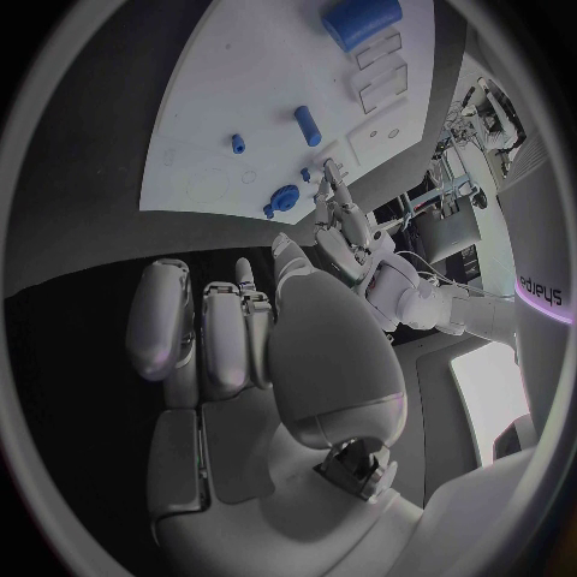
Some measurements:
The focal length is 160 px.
- What distance is there between pixel (410,409) and pixel (334,138)?
Options: 213.7 in | 133.0 in | 82.7 in
- 82.7 in
- Judging from the image, how far is pixel (384,176) from pixel (313,183)?
Options: 15.0 in | 9.8 in
- 9.8 in
- Between pixel (384,176) and pixel (196,174), which is at greater depth?
Options: pixel (384,176) | pixel (196,174)
- pixel (384,176)
- For this image, is pixel (195,141) less than 2.2 in away from the camera?
Options: Yes | No
- No
- Which sits in front relative to the camera, pixel (313,183) or pixel (379,214)?
Options: pixel (313,183) | pixel (379,214)
- pixel (313,183)
